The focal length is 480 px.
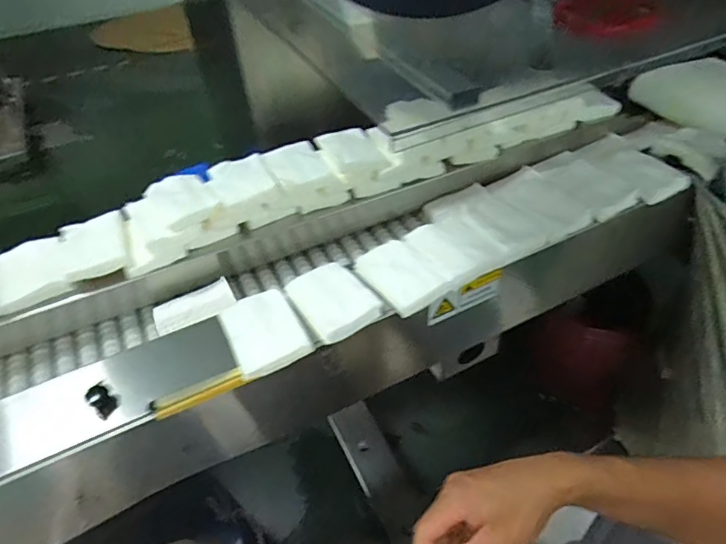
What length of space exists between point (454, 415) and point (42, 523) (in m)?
0.97

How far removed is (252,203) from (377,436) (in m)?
0.80

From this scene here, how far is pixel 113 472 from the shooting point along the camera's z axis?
31.46 inches

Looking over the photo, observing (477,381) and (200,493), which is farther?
(477,381)

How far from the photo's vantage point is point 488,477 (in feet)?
1.46

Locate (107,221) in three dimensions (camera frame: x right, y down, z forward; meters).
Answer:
(-0.330, -0.065, 0.621)

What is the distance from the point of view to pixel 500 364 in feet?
4.07

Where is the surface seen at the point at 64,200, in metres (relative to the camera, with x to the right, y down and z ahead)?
(-1.449, -0.346, 2.330)

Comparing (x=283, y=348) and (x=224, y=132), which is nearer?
(x=283, y=348)

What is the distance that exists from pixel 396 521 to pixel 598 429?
563 mm

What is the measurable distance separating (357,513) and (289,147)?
0.90 m

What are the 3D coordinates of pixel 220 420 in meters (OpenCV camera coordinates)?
(-0.256, 0.268, 0.863)

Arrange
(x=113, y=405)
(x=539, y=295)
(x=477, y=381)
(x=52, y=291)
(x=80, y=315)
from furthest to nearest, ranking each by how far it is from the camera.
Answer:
(x=477, y=381) → (x=539, y=295) → (x=80, y=315) → (x=52, y=291) → (x=113, y=405)

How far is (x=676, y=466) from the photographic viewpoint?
1.423 ft

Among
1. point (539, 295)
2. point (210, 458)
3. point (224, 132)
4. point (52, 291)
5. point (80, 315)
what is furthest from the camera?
point (224, 132)

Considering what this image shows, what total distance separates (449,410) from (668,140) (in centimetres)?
89.0

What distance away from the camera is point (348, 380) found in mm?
1229

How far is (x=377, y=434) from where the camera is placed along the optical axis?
1.22 meters

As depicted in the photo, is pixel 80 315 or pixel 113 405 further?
pixel 80 315

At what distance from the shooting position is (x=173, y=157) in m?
2.23

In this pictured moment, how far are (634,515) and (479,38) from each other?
533 mm

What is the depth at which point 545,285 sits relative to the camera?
43.31 inches

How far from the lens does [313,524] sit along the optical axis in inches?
45.38
